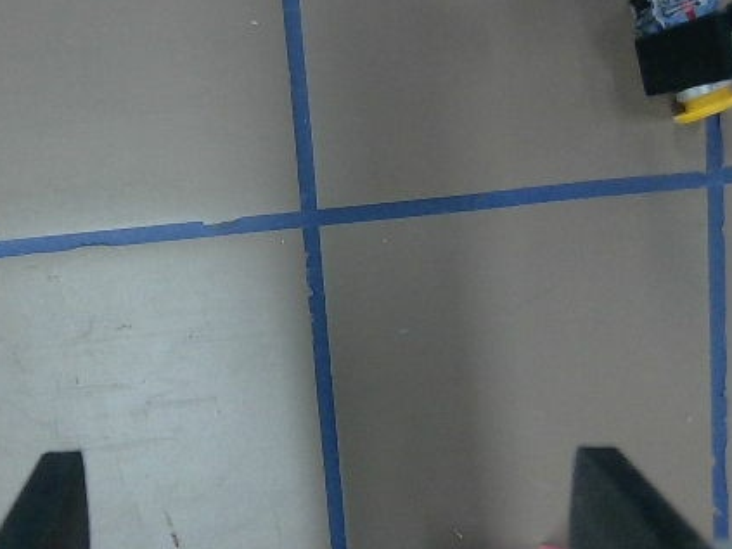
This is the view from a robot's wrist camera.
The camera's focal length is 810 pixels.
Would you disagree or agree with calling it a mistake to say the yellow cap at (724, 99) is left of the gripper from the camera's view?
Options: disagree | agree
agree
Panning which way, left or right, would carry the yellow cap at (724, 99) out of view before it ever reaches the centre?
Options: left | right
left
